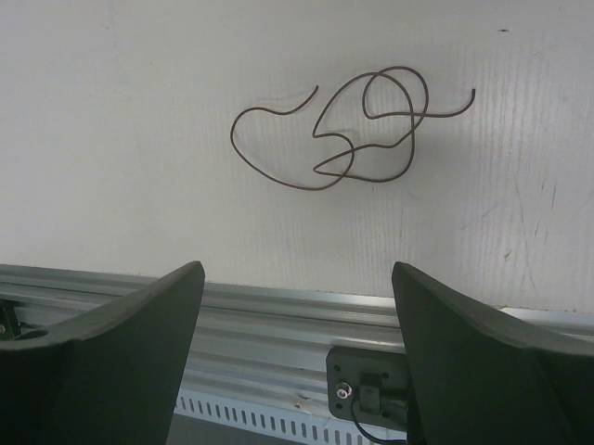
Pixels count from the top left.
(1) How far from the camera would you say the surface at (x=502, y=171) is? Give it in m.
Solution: Approximately 0.233 m
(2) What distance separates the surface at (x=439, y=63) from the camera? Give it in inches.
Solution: Approximately 8.9 in
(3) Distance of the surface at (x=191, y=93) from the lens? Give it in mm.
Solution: Approximately 288 mm
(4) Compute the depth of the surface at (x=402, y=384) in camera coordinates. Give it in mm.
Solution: Approximately 298 mm
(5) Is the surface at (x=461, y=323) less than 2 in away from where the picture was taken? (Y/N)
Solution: N
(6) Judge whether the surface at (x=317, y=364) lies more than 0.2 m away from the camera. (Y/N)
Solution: Y
